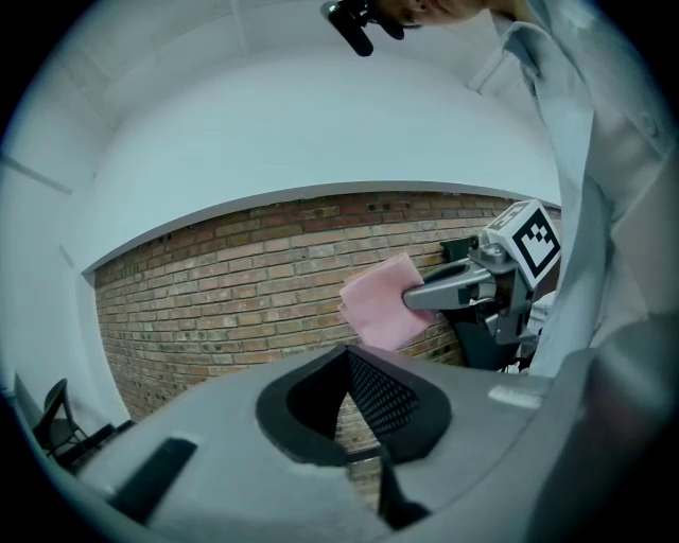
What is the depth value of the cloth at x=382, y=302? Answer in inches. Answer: 7.9
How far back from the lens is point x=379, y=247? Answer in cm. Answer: 70.5
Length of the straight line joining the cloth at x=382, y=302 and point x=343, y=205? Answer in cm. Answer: 61.0
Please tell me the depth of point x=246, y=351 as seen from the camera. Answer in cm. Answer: 60.7
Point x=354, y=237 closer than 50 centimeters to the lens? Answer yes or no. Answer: No
